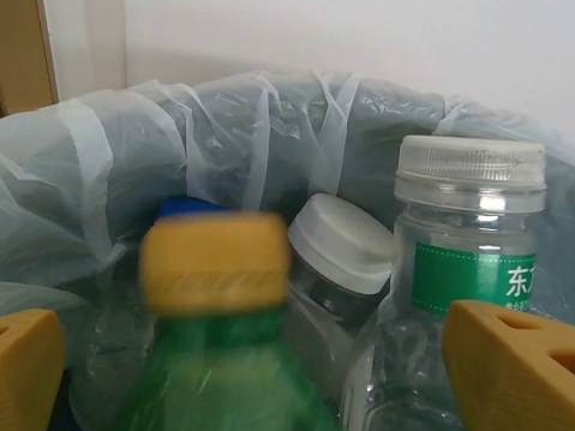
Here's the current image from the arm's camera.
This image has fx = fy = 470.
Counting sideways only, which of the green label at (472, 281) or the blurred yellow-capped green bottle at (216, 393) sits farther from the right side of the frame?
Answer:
The blurred yellow-capped green bottle.
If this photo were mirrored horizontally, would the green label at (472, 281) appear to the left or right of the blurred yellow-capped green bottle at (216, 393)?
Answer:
Left.
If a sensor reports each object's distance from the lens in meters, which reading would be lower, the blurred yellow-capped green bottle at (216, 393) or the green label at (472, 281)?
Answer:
The blurred yellow-capped green bottle.
